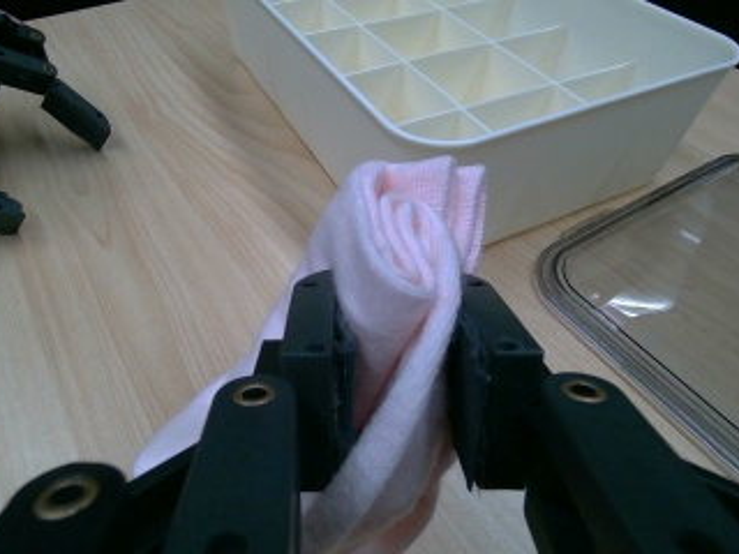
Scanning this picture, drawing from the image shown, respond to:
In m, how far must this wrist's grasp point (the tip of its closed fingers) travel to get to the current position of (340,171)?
0.171

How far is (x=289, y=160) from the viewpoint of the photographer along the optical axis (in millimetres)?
308

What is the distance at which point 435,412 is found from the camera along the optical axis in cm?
8.6

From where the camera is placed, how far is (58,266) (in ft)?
0.798

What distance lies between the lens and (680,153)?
0.331m

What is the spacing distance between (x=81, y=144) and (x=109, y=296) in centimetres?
13.8

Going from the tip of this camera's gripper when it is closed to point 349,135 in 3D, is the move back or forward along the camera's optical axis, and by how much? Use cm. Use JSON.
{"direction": "forward", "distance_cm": 12.4}

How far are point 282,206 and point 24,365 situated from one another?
0.477 feet

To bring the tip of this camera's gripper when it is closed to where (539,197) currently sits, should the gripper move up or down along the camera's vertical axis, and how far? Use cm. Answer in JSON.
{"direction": "up", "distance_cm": 4.6}

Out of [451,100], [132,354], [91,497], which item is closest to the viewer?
[91,497]

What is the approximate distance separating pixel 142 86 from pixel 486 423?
1.245 ft

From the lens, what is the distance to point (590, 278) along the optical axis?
0.828 feet

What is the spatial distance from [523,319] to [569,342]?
0.022m

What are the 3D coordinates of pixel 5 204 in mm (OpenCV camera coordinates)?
(-182, -36, 240)

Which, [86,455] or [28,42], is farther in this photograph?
[28,42]

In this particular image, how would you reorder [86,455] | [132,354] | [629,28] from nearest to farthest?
1. [86,455]
2. [132,354]
3. [629,28]

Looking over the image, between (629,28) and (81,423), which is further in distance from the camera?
(629,28)

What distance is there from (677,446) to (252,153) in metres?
0.265

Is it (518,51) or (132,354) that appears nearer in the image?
(132,354)

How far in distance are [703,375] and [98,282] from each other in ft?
0.910

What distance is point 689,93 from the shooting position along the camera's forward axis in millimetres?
245

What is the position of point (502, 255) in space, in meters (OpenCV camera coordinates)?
(0.068, -0.011, 0.262)

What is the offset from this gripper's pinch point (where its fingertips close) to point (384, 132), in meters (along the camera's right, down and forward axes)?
(0.002, -0.064, 0.088)

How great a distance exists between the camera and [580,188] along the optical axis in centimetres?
26.3

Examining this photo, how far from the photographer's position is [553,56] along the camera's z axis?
34.6 cm

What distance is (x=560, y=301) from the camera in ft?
0.790

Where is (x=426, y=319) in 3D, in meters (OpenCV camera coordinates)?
(0.009, 0.007, 0.086)
